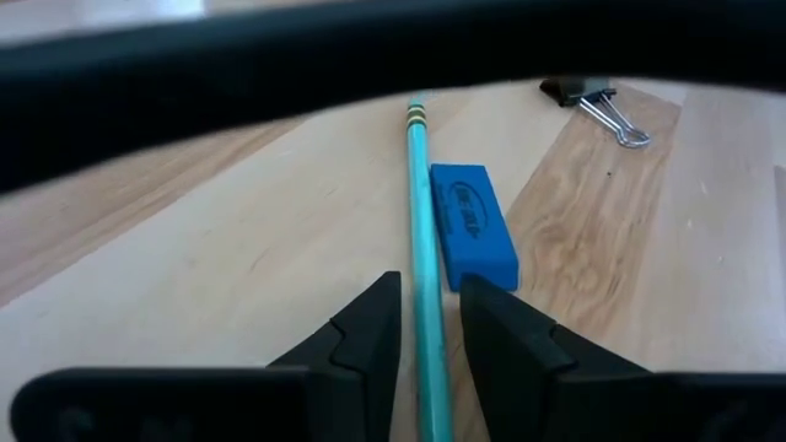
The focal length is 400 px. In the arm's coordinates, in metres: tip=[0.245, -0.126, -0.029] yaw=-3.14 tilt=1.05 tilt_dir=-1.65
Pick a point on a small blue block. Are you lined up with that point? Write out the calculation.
Small blue block: pixel (479, 252)
Going straight down, the gripper lands at: (432, 293)
Error right in the image ≈ 0.011 m
Error up in the image ≈ 0.008 m
Image right, in the arm's axes = (cos(yaw), sin(yaw)) = (cos(-3.14), sin(-3.14)) = (-1.000, -0.002)
Image up, in the arm's axes = (-sin(yaw), cos(yaw)) = (0.002, -1.000)
Move = error right × image right + error up × image up = 0.011 × (-1.000, -0.002) + 0.008 × (0.002, -1.000) = (-0.011, -0.008) m
New position = tip + move = (0.245, -0.126) + (-0.011, -0.008) = (0.234, -0.134) m
Length of the move = √((-0.011)² + (-0.008)²) = 0.014 m
Lined up (within 0.02 m)? 0.014 < 0.02, so yes
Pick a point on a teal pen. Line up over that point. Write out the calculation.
Teal pen: pixel (430, 335)
Going straight down, the gripper lands at: (432, 293)
Error right in the image ≈ -0.003 m
Error up in the image ≈ -0.016 m
Image right, in the arm's axes = (cos(yaw), sin(yaw)) = (cos(-3.14), sin(-3.14)) = (-1.000, -0.002)
Image up, in the arm's axes = (-sin(yaw), cos(yaw)) = (0.002, -1.000)
Move = error right × image right + error up × image up = -0.003 × (-1.000, -0.002) + (-0.016) × (0.002, -1.000) = (0.003, 0.016) m
New position = tip + move = (0.245, -0.126) + (0.003, 0.016) = (0.248, -0.110) m
Length of the move = √(0.003² + 0.016²) = 0.016 m
Lined up to begin with (within 0.02 m)? 0.016 < 0.02, so yes
